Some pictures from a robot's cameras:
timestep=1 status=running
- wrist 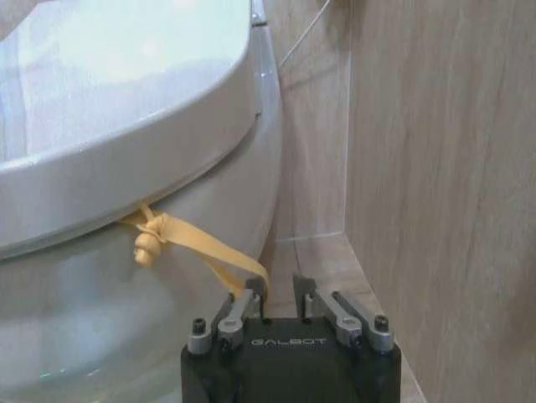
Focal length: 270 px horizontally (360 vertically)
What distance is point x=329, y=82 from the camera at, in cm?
75.1 cm
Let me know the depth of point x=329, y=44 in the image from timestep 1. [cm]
72.7 cm
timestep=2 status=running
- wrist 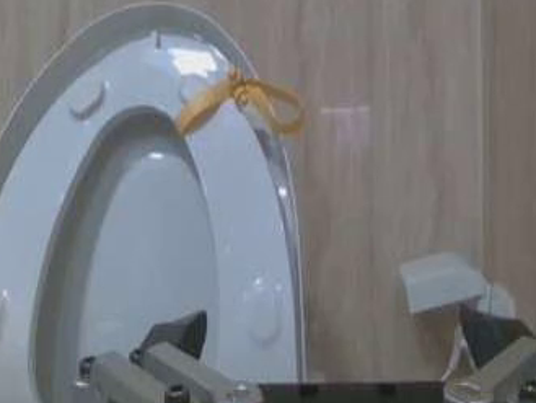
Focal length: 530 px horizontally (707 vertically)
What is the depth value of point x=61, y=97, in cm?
66.8 cm
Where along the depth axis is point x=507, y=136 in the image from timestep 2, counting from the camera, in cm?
75.6 cm
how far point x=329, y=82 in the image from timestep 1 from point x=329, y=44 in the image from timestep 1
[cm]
7.1 cm
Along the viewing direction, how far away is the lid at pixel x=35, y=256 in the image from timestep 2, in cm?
61.5 cm
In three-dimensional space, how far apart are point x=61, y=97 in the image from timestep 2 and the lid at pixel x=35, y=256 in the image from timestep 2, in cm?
15.2 cm
